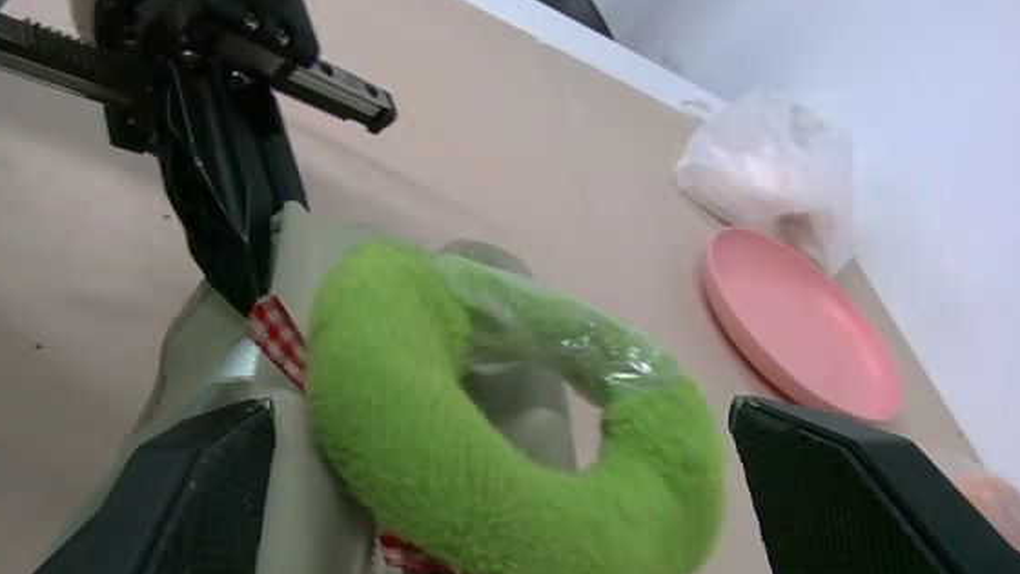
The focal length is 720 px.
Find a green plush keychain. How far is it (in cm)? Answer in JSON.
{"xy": [603, 536], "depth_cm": 10.7}
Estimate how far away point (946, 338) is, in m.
0.62
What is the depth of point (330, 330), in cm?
11.0
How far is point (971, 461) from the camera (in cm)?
54.1
